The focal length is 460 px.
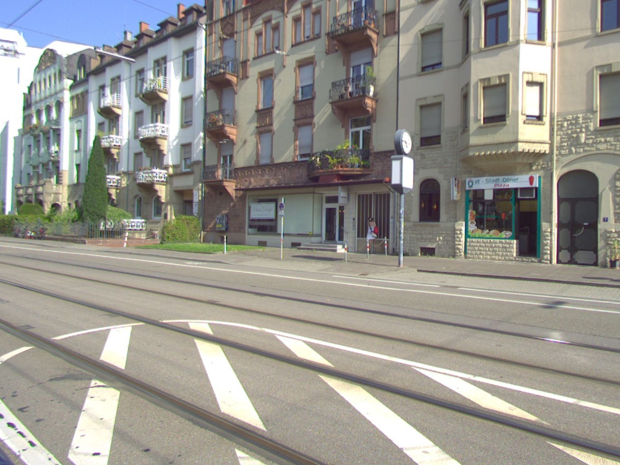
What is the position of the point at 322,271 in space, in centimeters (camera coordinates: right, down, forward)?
(51, 142, 1741)

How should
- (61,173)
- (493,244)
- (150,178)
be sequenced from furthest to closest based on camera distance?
(61,173)
(150,178)
(493,244)

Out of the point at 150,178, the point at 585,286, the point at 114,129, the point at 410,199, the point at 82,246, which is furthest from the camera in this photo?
the point at 114,129

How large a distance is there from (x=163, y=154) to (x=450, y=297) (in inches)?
1198

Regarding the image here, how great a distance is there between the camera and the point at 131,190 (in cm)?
4104

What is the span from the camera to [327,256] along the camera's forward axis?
22.6 m

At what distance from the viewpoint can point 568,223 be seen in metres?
17.1

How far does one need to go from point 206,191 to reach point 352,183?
553 inches

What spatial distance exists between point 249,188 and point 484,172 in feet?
51.7

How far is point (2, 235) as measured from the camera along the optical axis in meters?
45.2

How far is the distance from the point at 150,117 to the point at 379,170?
2326 centimetres

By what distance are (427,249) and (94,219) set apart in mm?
24075

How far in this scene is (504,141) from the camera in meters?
17.5

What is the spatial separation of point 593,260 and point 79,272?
58.4 ft

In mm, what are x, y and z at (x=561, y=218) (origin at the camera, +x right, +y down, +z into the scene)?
(9844, -522, 17216)

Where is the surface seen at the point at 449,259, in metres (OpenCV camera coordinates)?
(6.19, 1.18, 19.94)

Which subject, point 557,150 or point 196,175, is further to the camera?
point 196,175

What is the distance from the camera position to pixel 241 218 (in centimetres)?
3053

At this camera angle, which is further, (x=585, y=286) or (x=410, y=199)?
(x=410, y=199)

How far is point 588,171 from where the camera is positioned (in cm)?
1659

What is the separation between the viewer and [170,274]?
48.2 ft

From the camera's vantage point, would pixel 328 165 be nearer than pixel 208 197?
Yes

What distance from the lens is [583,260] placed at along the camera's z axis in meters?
16.7
